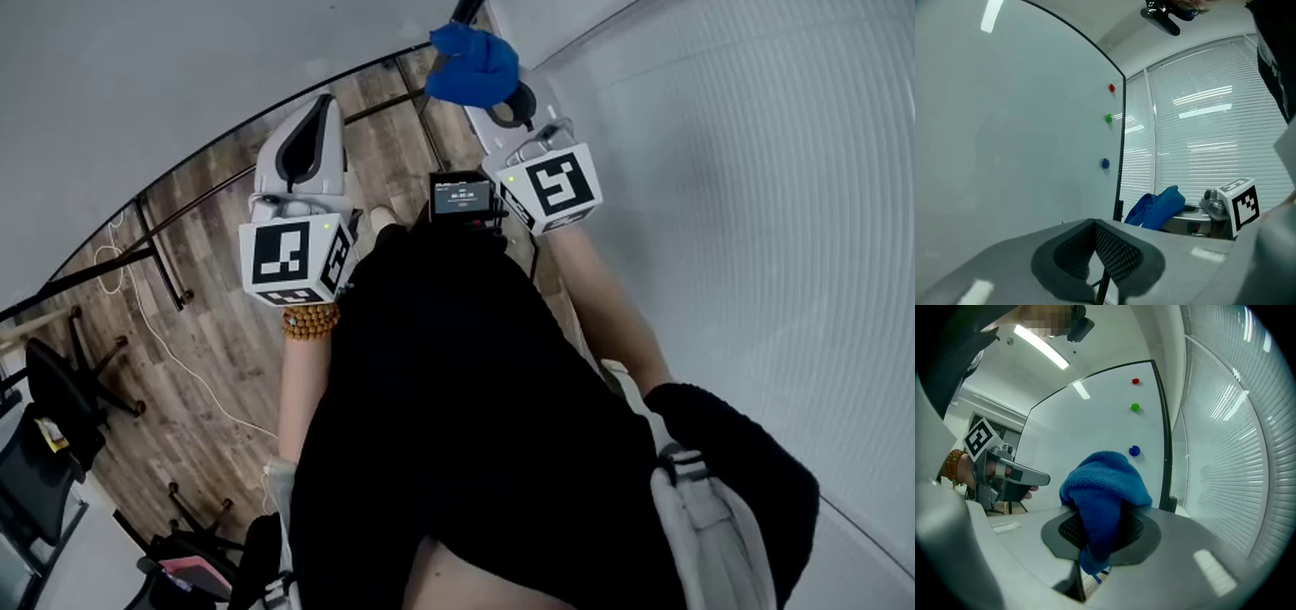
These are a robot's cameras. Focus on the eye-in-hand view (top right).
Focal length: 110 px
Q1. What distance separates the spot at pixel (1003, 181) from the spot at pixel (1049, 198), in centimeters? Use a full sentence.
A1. The distance separating the spot at pixel (1003, 181) and the spot at pixel (1049, 198) is roughly 9.4 cm.

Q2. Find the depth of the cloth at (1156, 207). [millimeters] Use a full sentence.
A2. In camera coordinates, the cloth at (1156, 207) has a depth of 150 mm.

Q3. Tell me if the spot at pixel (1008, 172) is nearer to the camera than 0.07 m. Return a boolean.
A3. False

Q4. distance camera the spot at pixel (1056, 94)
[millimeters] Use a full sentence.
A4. Looking through the camera, the spot at pixel (1056, 94) is about 224 mm away.

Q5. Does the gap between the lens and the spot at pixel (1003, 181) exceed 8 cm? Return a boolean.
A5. True

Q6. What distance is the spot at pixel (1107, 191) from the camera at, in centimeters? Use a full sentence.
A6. The camera sees the spot at pixel (1107, 191) at a depth of 32.5 cm.

